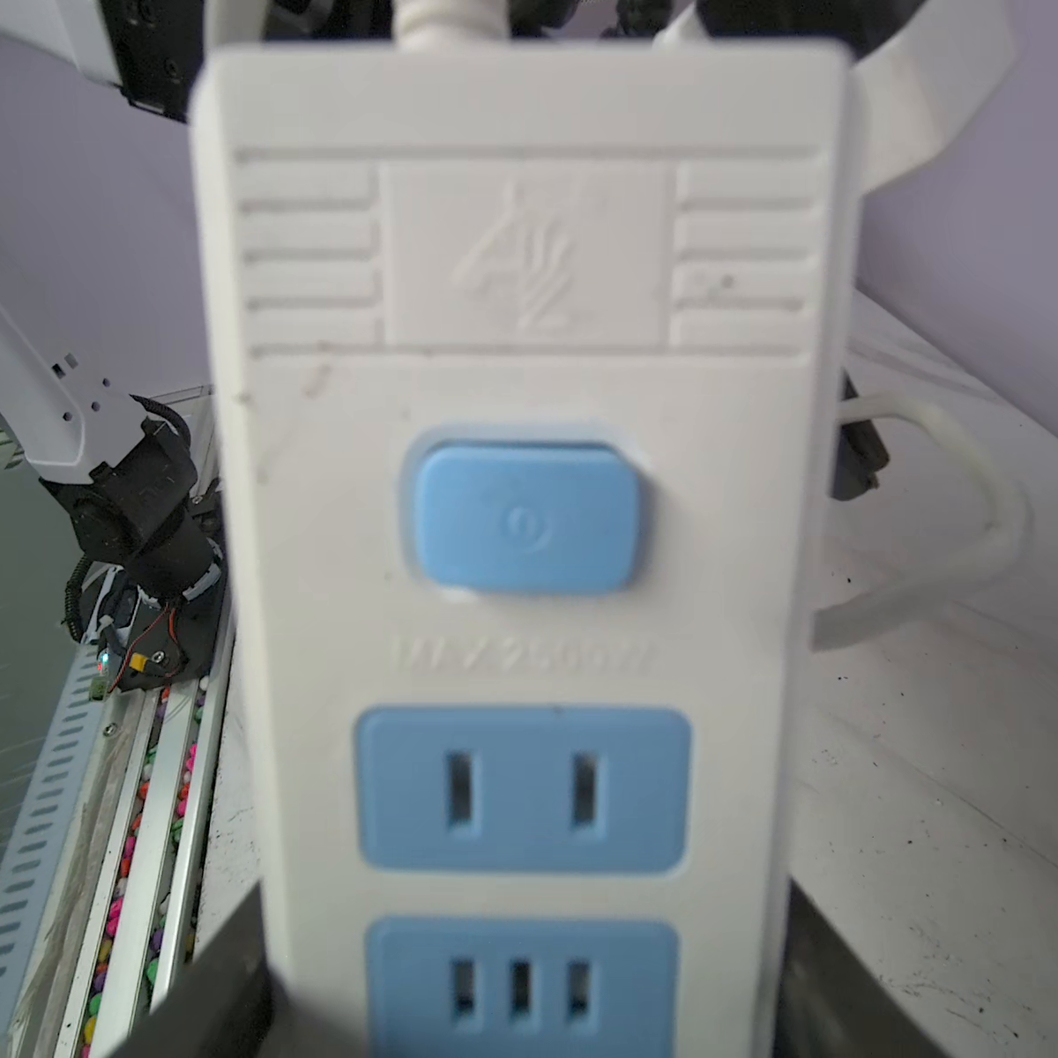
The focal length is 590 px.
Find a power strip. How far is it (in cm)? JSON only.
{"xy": [527, 251], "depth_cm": 5.1}
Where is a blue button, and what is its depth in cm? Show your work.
Pixel: (527, 516)
Edges: (413, 518), (641, 518)
Apparent size = 641 - 413 = 228 px
True size ≈ 2.1 cm
Depth = focal length × true size / apparent size = 590 × 2.1 / 228 = 5.4 cm
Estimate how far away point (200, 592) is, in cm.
50.4
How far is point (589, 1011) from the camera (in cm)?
6.5
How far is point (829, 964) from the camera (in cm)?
6.5
